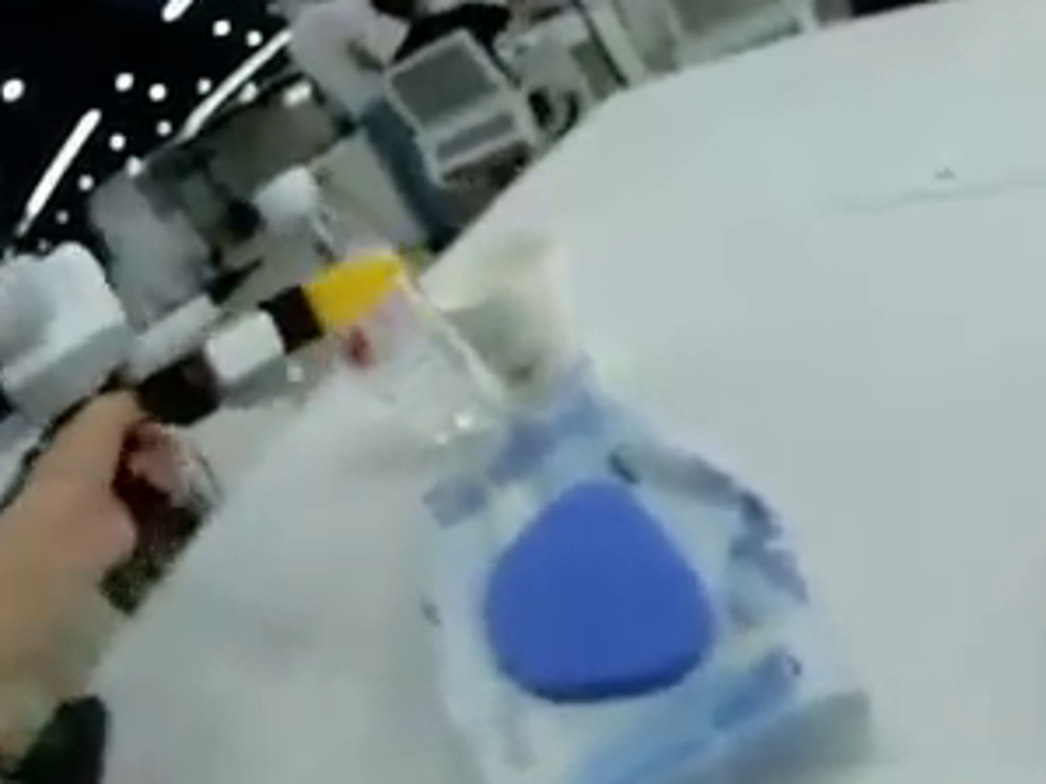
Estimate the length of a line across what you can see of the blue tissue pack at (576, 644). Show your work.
Actual span ≈ 12.8 cm
Edge pixels: (446, 708), (785, 542)
Span in the image = sqrt((785 - 446)^2 + (708 - 542)^2) = 377 px
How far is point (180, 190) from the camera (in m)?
4.74
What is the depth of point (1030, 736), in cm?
14.7
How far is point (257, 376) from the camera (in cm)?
31.4
